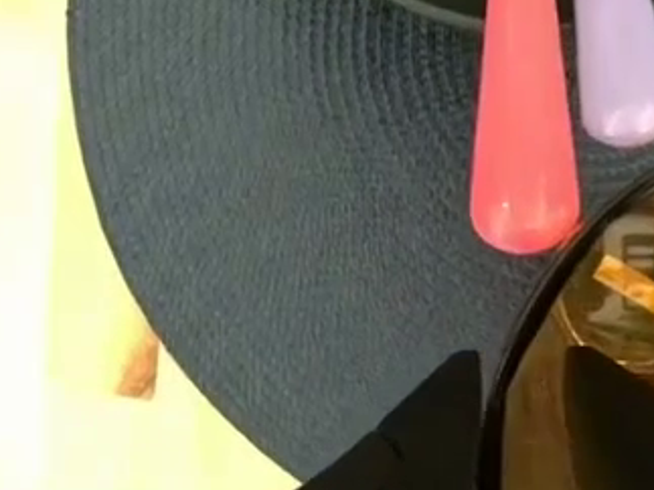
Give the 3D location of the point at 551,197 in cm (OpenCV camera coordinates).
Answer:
(3.8, -0.8, 10.7)

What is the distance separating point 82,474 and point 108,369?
0.045 m

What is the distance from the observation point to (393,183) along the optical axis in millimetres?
224

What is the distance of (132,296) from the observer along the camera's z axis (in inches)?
10.09

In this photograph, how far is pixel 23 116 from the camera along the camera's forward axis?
10.46 inches

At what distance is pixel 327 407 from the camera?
23.7 cm

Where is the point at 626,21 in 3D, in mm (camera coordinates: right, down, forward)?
(53, -40, 109)

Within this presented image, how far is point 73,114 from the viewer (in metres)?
0.259

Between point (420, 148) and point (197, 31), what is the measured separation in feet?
0.288

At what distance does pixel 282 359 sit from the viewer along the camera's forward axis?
241mm

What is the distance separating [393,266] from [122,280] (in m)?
0.103

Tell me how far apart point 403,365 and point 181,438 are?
9.2 cm

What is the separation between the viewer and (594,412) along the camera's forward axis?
0.269 feet

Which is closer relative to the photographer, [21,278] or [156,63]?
[156,63]

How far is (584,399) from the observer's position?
86 mm

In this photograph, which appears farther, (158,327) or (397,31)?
(158,327)

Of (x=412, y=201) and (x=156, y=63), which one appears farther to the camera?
(x=156, y=63)
